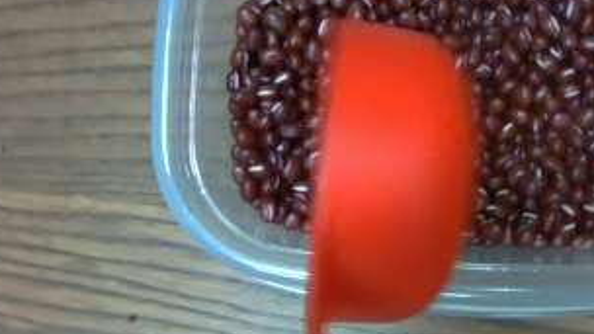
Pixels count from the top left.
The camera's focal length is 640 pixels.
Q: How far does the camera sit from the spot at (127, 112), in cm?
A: 25.8
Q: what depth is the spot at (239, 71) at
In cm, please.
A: 19.8
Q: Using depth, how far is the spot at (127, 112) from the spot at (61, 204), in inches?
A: 1.8
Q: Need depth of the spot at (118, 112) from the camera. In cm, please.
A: 25.9
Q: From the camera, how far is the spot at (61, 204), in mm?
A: 261
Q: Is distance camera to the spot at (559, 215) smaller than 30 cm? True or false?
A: True
